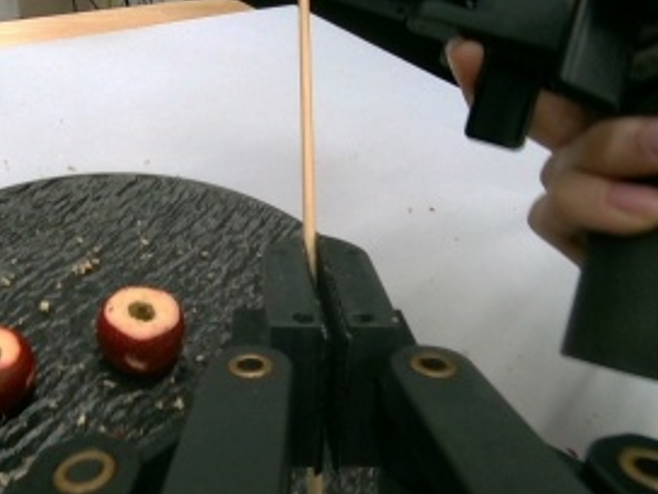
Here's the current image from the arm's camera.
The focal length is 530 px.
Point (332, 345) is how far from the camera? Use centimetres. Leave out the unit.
8

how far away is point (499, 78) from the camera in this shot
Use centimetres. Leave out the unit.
16

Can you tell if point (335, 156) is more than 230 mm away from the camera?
yes

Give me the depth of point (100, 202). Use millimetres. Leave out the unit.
229

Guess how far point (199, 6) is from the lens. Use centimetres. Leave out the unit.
55

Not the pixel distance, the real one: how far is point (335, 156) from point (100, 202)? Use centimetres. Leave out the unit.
17

